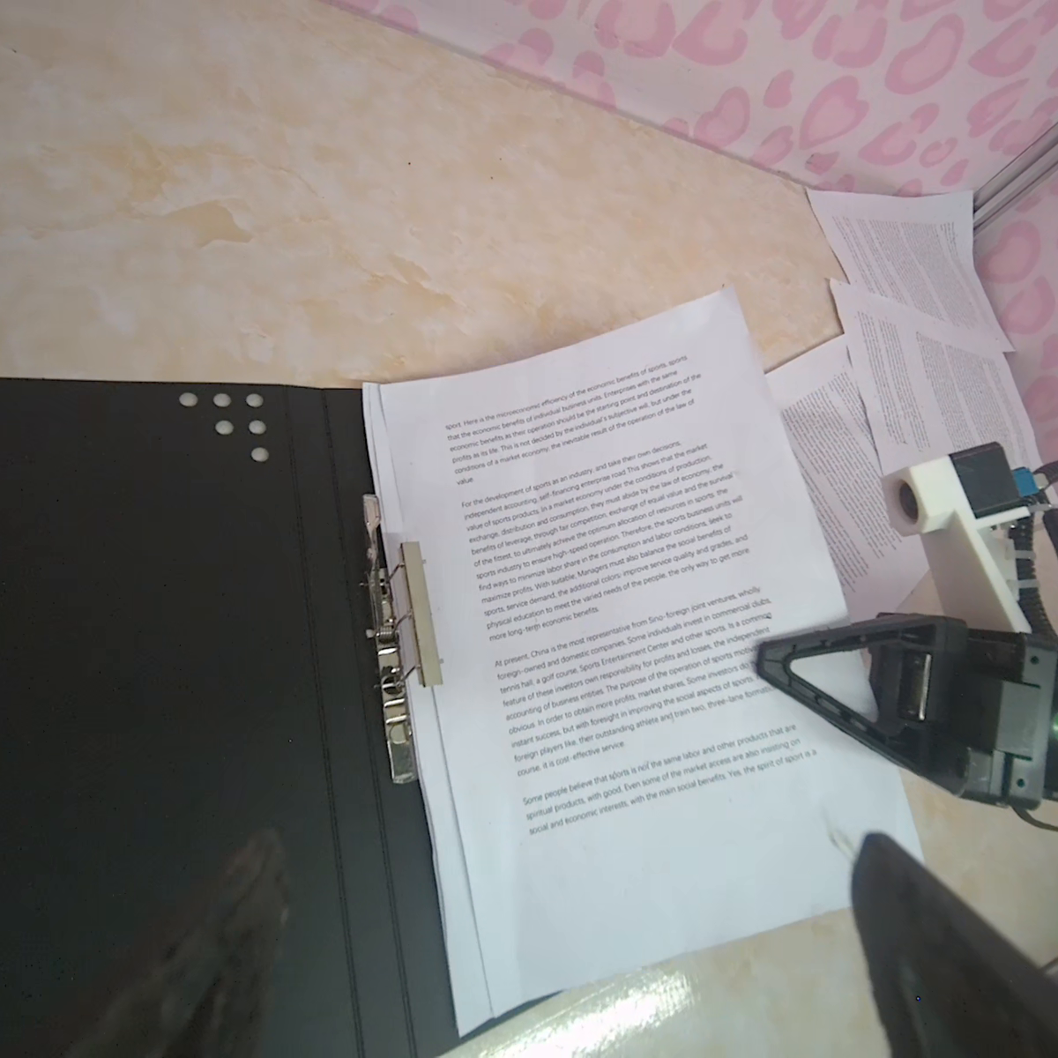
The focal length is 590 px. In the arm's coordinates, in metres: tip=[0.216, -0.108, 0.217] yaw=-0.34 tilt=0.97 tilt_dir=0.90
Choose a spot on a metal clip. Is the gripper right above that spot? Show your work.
Metal clip: at (403, 631)
Where the gripper would land: (358, 841)
Gap right in the picture ≈ 0.009 m
Gap up in the picture ≈ 0.087 m
Picture right, in the arm's axes = (cos(yaw), sin(yaw)) = (cos(-0.34), sin(-0.34)) = (0.943, -0.333)
Picture up, in the arm's axes = (-sin(yaw), cos(yaw)) = (0.333, 0.943)
Move = gap right × picture right + gap up × picture up = 0.009 × (0.943, -0.333) + 0.087 × (0.333, 0.943) = (0.037, 0.079) m
Goal = tip + move = (0.216, -0.108) + (0.037, 0.079) = (0.253, -0.029) m
Distance to move = √(0.037² + 0.079²) = 0.087 m
Lined up (within 0.02 m)? 0.087 ≥ 0.02, so no
